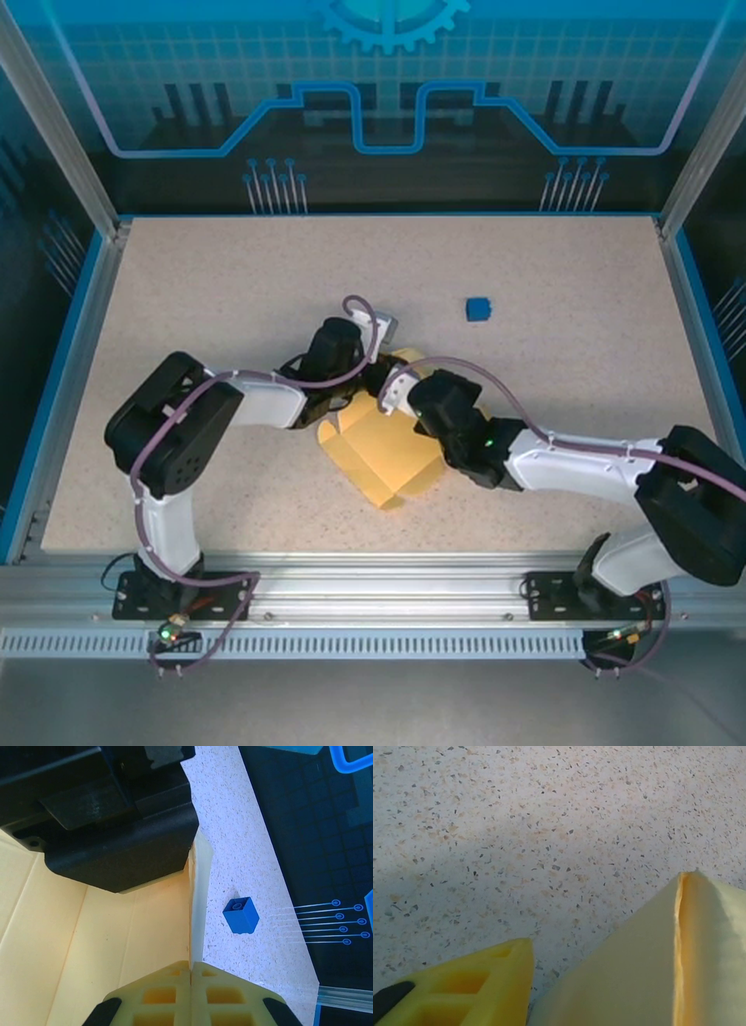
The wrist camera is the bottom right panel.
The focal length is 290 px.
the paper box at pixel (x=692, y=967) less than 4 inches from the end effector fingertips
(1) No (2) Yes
2
